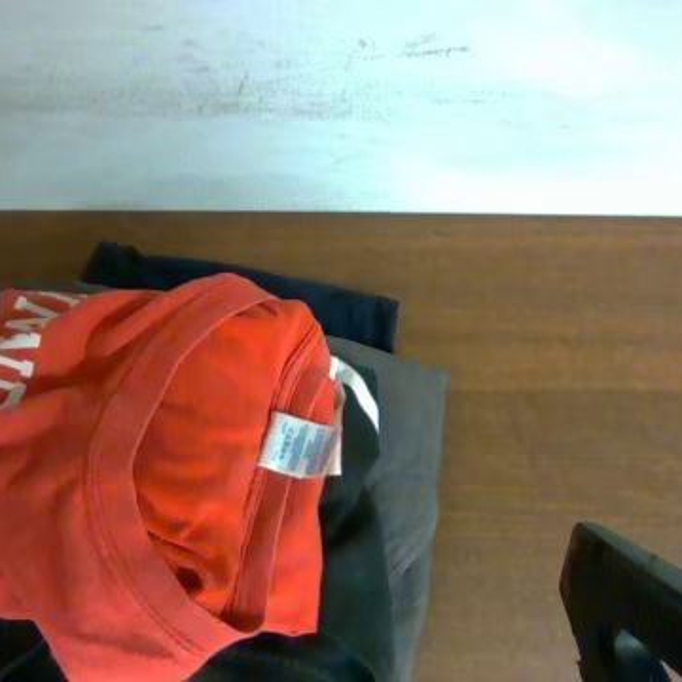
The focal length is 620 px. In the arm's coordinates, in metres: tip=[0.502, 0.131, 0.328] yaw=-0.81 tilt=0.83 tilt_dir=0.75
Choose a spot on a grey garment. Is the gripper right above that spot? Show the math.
Grey garment: pixel (402, 482)
Going straight down, the gripper lands at: (265, 575)
Offset right in the picture ≈ 0.081 m
Offset up in the picture ≈ 0.053 m
Picture right, in the arm's axes = (cos(yaw), sin(yaw)) = (cos(-0.81), sin(-0.81)) = (0.689, -0.724)
Picture up, in the arm's axes = (-sin(yaw), cos(yaw)) = (0.724, 0.689)
Move = offset right × picture right + offset up × picture up = 0.081 × (0.689, -0.724) + 0.053 × (0.724, 0.689) = (0.094, -0.022) m
Target = tip + move = (0.502, 0.131) + (0.094, -0.022) = (0.596, 0.109) m
Length of the move = √(0.094² + (-0.022)²) = 0.097 m
Lined up (within 0.02 m)? 0.097 ≥ 0.02, so no
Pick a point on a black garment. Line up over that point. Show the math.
Black garment: pixel (358, 315)
Going straight down, the gripper lands at: (265, 575)
Offset right in the picture ≈ 0.067 m
Offset up in the picture ≈ 0.181 m
Picture right, in the arm's axes = (cos(yaw), sin(yaw)) = (cos(-0.81), sin(-0.81)) = (0.689, -0.724)
Picture up, in the arm's axes = (-sin(yaw), cos(yaw)) = (0.724, 0.689)
Move = offset right × picture right + offset up × picture up = 0.067 × (0.689, -0.724) + 0.181 × (0.724, 0.689) = (0.177, 0.076) m
Target = tip + move = (0.502, 0.131) + (0.177, 0.076) = (0.679, 0.207) m
Length of the move = √(0.177² + 0.076²) = 0.193 m
Lined up before the move (within 0.02 m)? 0.193 ≥ 0.02, so no
